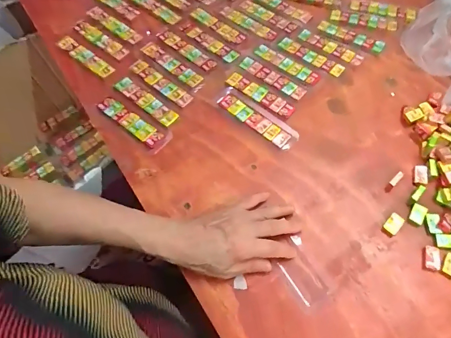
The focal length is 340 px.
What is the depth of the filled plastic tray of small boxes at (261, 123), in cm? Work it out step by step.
Endpoints: (223, 95), (292, 143)
Real size ≈ 12.5 cm
Size in the image = √((292 − 223)² + (143 − 95)²) = 84 px
Distance = focal length × real size / size in the image = 340 × 12.5 / 84 = 50.6 cm
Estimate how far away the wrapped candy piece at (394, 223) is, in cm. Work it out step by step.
Endpoints: (400, 215), (386, 234)
Real size ≈ 2.9 cm
Size in the image = √((400 − 386)² + (234 − 215)²) = 24 px
Distance = focal length × real size / size in the image = 340 × 2.9 / 24 = 41.1 cm
